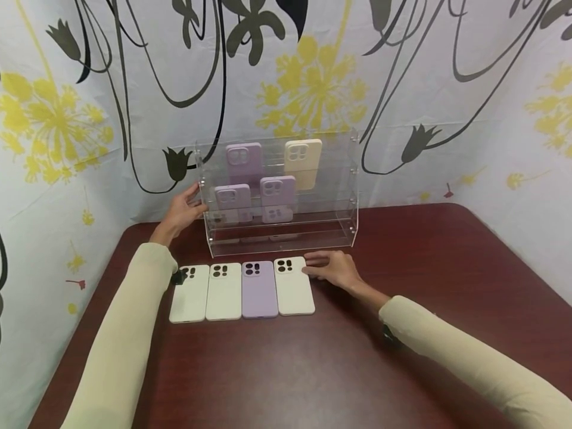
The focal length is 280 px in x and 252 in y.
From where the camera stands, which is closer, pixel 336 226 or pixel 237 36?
pixel 237 36

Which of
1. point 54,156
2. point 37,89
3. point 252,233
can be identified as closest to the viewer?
point 37,89

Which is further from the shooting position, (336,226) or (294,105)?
(336,226)

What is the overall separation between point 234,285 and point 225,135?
38.8 centimetres

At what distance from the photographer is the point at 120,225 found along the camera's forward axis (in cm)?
76.6

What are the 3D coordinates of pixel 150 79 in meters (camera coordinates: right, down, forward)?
(-0.276, -0.307, 0.550)

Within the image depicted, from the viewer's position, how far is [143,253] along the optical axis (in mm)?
444

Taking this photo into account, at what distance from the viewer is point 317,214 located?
848mm

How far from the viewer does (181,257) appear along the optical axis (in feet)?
2.298

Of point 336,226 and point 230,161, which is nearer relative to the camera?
point 230,161

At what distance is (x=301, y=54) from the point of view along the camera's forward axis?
22.29 inches

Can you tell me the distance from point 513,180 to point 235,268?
2.267 ft

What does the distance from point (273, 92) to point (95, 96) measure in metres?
0.385

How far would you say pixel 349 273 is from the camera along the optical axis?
1.912 ft

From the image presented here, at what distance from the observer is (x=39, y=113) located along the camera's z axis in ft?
1.578

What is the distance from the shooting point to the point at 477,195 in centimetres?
85.5

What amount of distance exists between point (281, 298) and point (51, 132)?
606 millimetres

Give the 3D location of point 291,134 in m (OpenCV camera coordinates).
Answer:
(0.013, -0.210, 0.680)

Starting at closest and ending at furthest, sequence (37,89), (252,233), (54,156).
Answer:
(37,89)
(54,156)
(252,233)

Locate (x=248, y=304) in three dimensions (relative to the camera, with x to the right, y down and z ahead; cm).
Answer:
(-8.0, 21.4, 60.0)

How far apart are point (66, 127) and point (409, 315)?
0.746m

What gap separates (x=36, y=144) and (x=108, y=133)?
0.511ft

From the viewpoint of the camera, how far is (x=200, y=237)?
74.8cm
